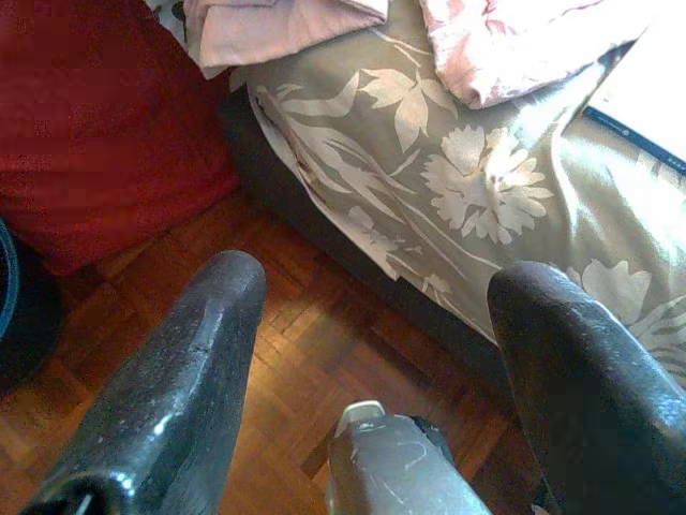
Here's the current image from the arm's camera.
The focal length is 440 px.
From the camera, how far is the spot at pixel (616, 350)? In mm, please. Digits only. 65
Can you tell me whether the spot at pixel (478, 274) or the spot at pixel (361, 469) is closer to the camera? spot at pixel (361, 469)
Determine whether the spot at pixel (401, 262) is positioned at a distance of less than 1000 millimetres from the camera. yes
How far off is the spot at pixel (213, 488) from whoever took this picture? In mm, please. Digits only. 66
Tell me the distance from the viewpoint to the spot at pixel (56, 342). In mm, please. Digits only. 664
